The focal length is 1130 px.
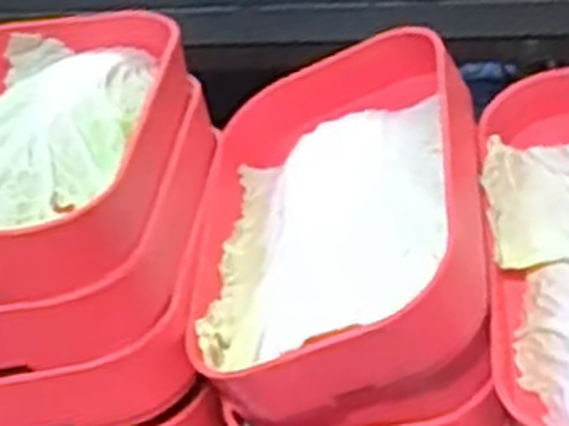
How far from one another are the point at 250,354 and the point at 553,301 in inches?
5.02

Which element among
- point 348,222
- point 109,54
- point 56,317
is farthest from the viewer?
point 109,54

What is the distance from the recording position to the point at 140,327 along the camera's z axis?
45.3cm

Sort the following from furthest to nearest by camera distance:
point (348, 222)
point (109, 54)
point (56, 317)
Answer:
point (109, 54) > point (348, 222) > point (56, 317)

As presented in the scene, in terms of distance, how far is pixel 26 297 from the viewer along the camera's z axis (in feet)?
1.445

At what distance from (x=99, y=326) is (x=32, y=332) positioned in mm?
25

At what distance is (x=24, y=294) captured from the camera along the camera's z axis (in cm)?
44.0

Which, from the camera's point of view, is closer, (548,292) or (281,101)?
(548,292)

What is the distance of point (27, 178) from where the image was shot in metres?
0.467

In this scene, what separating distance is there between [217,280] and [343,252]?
62 millimetres

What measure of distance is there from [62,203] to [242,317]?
89 mm

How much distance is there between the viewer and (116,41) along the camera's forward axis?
0.564m

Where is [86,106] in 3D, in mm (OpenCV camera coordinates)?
(-87, -47, 506)

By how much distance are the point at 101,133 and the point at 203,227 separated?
0.061 meters

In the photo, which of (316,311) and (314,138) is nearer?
(316,311)

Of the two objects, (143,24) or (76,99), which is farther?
(143,24)

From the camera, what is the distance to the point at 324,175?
1.695 ft

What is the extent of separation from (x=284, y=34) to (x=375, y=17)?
0.409 feet

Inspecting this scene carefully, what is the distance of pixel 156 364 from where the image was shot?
0.460 metres

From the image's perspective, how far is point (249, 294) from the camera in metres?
0.494

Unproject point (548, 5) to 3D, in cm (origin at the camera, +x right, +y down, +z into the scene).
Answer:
(30.4, -24.0, 129.1)

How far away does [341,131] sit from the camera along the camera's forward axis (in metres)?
0.529

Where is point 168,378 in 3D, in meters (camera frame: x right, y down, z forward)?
(-0.047, 0.067, 0.461)
